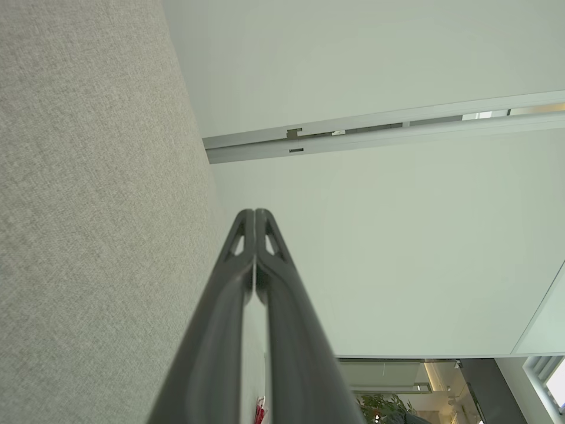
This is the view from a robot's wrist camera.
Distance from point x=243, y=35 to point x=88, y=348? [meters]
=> 0.584 meters.
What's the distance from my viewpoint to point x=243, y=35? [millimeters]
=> 550 millimeters.
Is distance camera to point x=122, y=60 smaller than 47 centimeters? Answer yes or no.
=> Yes.
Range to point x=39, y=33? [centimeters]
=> 13.8 centimeters.
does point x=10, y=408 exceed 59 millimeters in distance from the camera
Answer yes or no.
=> Yes.
